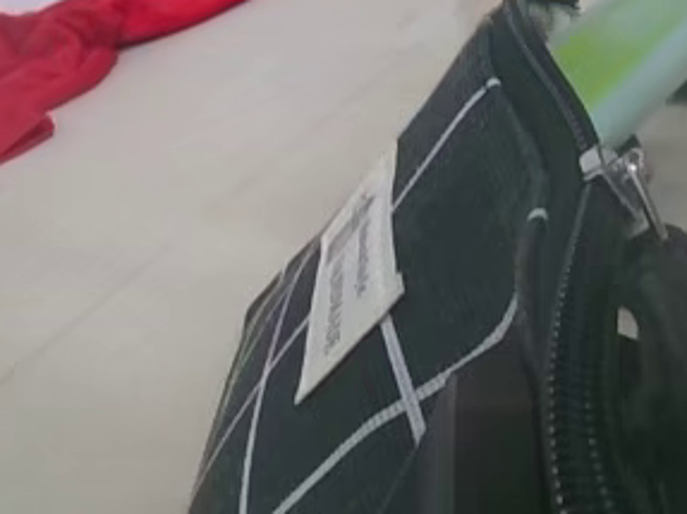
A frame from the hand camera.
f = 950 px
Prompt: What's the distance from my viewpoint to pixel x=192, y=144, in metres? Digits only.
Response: 0.473

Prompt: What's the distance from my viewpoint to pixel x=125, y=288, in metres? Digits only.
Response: 0.351

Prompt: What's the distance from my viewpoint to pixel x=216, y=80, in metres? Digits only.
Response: 0.563

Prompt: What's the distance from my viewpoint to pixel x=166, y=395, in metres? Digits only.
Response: 0.279

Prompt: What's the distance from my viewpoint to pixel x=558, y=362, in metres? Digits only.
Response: 0.074

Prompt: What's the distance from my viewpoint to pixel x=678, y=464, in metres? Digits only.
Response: 0.066

